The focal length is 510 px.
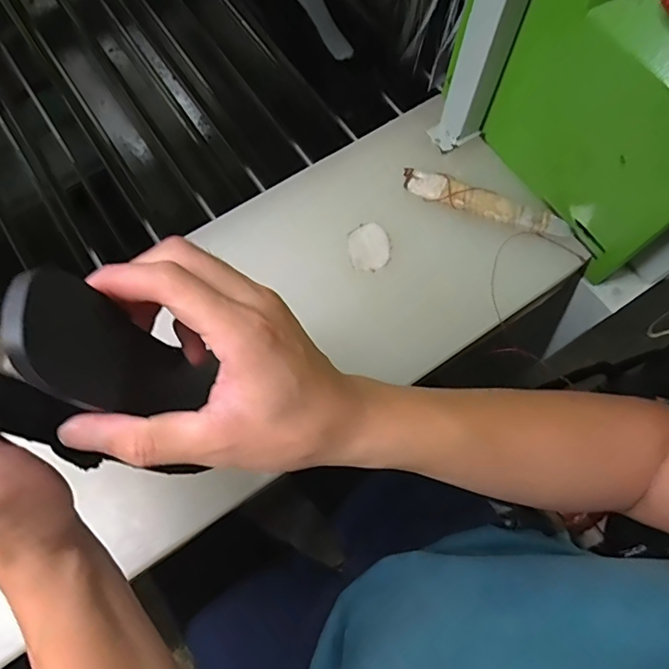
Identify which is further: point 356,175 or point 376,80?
point 376,80

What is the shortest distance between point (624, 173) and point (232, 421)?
369 millimetres

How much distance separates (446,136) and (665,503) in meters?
0.386

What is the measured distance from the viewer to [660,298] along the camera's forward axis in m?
1.014

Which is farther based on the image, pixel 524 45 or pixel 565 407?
pixel 524 45

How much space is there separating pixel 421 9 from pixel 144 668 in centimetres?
60.3

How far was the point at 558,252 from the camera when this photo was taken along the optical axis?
1.597 feet

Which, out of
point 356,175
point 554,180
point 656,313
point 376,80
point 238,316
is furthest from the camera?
point 656,313

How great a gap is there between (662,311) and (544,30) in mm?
844

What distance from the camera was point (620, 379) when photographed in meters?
0.797

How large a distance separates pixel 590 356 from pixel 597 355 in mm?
14

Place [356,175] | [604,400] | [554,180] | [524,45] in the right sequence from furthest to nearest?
[356,175] > [554,180] > [524,45] > [604,400]

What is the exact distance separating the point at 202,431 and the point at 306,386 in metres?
0.055

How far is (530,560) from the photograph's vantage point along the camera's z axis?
1.060 feet

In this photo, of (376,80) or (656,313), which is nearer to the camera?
(376,80)

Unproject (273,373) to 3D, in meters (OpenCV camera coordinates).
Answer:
(-0.029, 0.019, 0.245)

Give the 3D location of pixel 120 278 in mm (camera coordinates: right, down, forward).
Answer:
(-99, -26, 234)

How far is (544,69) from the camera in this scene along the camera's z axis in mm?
418

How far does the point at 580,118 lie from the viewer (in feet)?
1.358

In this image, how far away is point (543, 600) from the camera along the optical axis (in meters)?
0.291

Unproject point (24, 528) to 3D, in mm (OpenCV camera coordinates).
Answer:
(-137, 85, 225)

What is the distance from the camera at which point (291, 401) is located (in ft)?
0.823

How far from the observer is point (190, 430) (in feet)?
0.795
